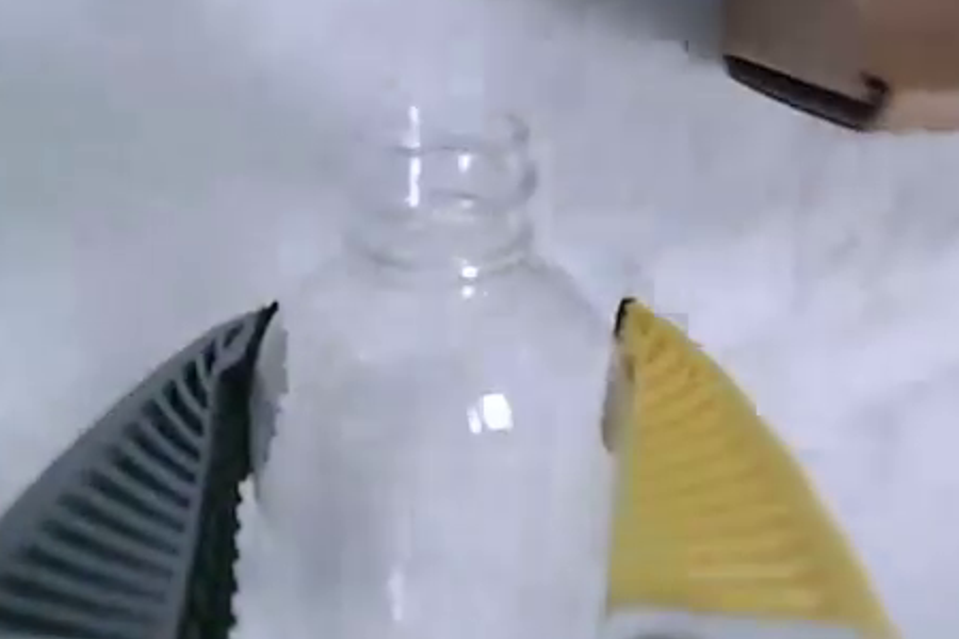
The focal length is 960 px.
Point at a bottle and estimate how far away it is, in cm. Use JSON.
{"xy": [435, 473], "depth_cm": 10.3}
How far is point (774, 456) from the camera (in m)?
0.097
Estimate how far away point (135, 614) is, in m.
0.081
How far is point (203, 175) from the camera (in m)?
0.161
